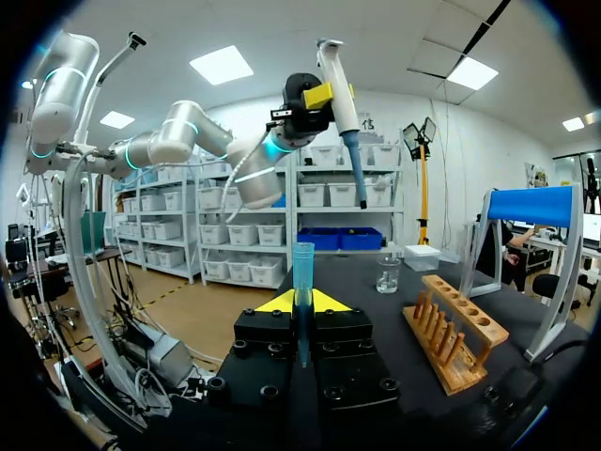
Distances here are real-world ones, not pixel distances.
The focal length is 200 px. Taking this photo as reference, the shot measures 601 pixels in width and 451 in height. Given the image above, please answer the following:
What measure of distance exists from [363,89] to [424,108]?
3.096ft

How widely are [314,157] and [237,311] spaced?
1.745 m

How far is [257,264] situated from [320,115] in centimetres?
206.1

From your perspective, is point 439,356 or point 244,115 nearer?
point 439,356

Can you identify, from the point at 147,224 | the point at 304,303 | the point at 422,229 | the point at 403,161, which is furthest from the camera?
the point at 147,224

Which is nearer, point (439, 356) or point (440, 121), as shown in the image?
point (439, 356)

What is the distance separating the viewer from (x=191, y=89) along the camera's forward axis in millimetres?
2006

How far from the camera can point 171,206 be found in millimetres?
2201

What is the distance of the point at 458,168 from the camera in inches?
84.34

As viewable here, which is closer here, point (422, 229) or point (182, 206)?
point (422, 229)

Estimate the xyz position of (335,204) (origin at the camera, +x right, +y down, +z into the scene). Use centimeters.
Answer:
(31.2, -15.5, 196.6)

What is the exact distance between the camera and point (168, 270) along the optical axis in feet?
7.557

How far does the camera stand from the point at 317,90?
0.650 ft

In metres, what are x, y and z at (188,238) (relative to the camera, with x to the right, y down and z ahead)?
(-1.482, 0.234, 2.217)

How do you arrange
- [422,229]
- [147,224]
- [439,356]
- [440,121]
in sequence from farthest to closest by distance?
[147,224] > [440,121] > [422,229] > [439,356]

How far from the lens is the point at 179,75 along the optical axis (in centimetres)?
161.7

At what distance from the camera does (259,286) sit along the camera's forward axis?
2.077 meters

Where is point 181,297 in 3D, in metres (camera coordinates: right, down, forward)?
(-1.376, 0.870, 1.791)

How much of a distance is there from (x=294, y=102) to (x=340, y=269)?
1.865 feet

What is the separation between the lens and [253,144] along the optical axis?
0.397 m

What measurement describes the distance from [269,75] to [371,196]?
1938 millimetres

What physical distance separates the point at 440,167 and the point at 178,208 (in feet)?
11.626

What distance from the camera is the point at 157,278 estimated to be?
7.153 ft
